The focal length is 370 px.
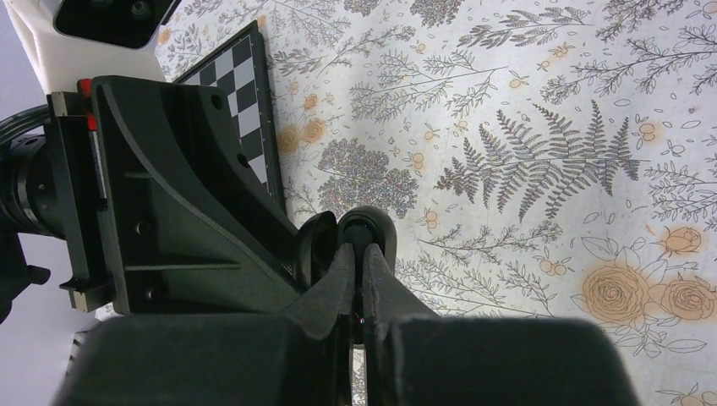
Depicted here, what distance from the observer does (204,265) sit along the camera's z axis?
151 mm

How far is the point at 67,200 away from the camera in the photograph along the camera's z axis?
14.9 centimetres

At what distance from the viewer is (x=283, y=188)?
0.447 metres

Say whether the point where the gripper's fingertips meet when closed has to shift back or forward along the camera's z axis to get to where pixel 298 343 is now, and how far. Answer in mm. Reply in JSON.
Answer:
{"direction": "back", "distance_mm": 115}

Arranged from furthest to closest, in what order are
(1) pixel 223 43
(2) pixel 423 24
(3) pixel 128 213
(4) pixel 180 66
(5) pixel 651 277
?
(4) pixel 180 66, (1) pixel 223 43, (2) pixel 423 24, (5) pixel 651 277, (3) pixel 128 213

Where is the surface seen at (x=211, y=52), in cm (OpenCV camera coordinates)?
(-21.9, -22.5, 53.0)

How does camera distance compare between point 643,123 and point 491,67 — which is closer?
point 643,123

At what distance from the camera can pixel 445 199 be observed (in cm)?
34.2

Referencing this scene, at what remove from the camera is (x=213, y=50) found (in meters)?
0.566

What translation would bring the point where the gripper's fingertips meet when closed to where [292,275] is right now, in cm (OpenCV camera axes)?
(-2.8, 1.0, 0.3)

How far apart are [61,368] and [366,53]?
2.499 feet

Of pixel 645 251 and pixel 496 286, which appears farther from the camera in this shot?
pixel 496 286

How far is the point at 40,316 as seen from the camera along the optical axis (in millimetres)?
615

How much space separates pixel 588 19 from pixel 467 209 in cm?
18.6

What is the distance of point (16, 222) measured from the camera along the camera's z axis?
18.5 cm

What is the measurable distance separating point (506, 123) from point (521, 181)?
54 mm

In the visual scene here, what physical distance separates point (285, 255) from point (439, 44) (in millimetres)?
293

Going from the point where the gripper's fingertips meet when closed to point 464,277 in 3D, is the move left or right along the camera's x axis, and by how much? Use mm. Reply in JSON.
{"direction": "right", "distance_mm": 91}

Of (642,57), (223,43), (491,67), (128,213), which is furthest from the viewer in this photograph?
(223,43)

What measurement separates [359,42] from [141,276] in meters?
0.355

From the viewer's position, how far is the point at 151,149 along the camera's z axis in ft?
0.468

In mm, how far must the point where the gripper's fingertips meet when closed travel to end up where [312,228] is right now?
22

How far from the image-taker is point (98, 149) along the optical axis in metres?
0.151

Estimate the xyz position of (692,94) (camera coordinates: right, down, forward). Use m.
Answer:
(0.236, -0.081, 0.259)

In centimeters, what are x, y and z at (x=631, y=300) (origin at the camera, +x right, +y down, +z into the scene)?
(19.3, 6.7, 26.0)

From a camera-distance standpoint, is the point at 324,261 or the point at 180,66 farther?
the point at 180,66

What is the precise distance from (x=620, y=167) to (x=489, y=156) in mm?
98
